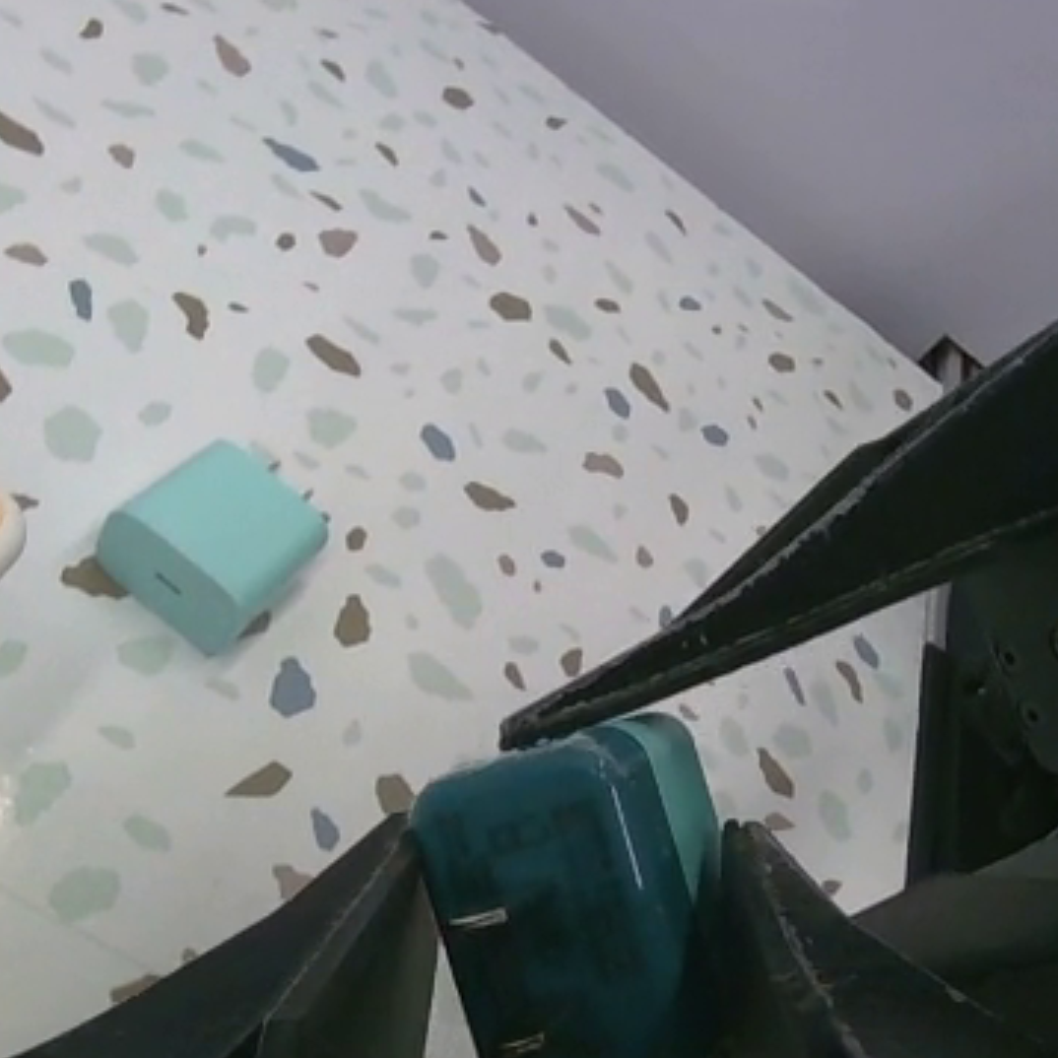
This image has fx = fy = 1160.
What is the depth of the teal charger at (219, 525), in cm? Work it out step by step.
Actual size ≈ 4.9 cm
Edges: (148, 606), (270, 470)
Size in pixels = √((270 − 148)² + (606 − 470)²) = 183 px
Depth = focal length × actual size / size in pixels = 1160 × 4.9 / 183 = 31.1 cm
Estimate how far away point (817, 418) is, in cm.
56.5
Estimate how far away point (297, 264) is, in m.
0.409
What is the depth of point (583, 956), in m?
0.127
